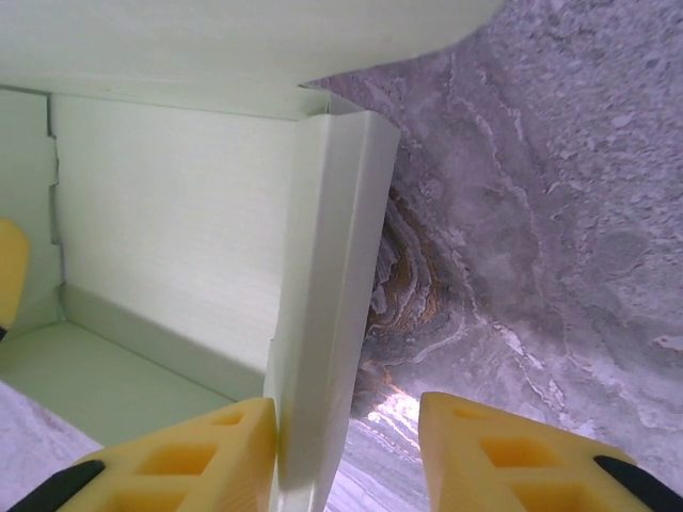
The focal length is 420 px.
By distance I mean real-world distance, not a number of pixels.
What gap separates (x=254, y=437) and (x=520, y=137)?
96mm

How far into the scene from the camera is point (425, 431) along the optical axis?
0.088 metres

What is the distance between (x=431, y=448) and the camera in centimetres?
8.2

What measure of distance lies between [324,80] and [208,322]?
0.092 m

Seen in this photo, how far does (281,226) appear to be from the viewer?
0.434 ft

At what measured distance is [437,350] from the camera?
0.417ft

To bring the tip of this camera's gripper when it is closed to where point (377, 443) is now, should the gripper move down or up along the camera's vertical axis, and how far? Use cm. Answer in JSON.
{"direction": "down", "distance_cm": 2.8}

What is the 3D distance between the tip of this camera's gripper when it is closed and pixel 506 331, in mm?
54

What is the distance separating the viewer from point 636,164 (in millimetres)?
101

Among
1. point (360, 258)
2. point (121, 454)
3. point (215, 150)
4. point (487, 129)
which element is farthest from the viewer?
point (215, 150)

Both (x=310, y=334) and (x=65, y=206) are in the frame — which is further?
(x=65, y=206)

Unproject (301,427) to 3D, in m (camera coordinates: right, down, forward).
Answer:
(-0.009, 0.036, 0.087)

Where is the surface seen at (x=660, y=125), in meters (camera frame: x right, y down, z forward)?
(0.075, -0.031, 0.098)

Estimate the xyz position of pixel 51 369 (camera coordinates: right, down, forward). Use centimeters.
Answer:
(-10.9, 4.2, 15.4)

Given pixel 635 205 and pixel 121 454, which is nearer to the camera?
pixel 121 454

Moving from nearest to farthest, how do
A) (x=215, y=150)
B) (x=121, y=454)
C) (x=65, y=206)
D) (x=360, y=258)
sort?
(x=121, y=454) < (x=360, y=258) < (x=215, y=150) < (x=65, y=206)

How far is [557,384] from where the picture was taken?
0.379 feet

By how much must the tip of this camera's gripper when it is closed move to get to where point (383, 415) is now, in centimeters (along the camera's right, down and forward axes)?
(1.2, 1.7, 4.4)

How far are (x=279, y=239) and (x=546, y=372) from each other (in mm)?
88

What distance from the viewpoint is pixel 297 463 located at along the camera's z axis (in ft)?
0.293

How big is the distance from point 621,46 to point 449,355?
0.091 metres

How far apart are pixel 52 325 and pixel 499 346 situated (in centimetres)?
18.2

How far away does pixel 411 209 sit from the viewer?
12.4cm

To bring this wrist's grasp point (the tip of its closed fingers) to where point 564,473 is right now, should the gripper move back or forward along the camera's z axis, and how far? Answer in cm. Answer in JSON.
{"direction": "back", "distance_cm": 3.4}

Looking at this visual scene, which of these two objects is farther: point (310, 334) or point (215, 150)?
point (215, 150)

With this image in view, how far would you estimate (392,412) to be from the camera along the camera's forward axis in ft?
0.447

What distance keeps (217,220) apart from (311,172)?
77mm
